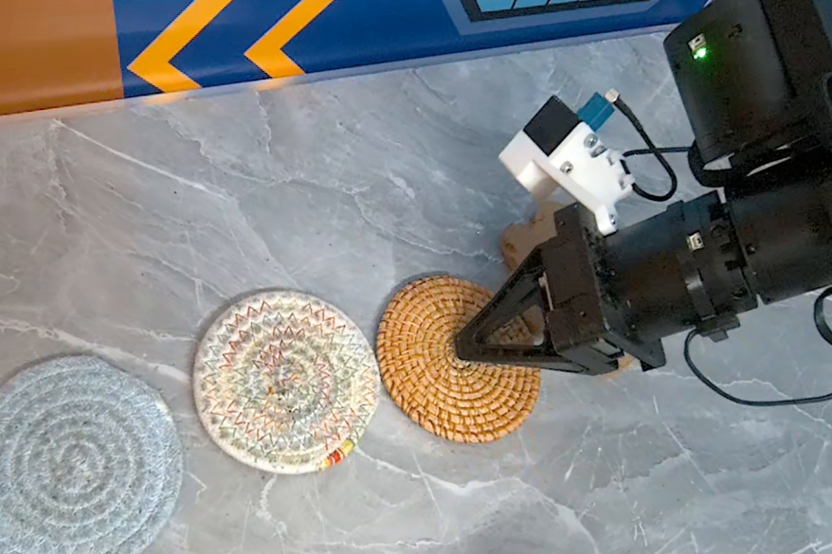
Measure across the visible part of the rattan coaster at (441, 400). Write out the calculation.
True size ~ 10.7 cm
Edge pixels: (402, 285), (500, 439)
Size in the image = sqrt((500 - 402)**2 + (439 - 285)**2) = 183 px
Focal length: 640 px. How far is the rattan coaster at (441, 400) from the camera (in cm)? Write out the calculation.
Distance from the camera = focal length * true size / size in the image = 640 * 10.7 / 183 = 37.4 cm
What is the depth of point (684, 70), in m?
0.287
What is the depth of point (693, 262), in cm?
29.6
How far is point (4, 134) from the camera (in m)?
0.395
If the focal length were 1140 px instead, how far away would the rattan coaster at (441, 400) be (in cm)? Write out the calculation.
Distance from the camera = focal length * true size / size in the image = 1140 * 10.7 / 183 = 66.7 cm
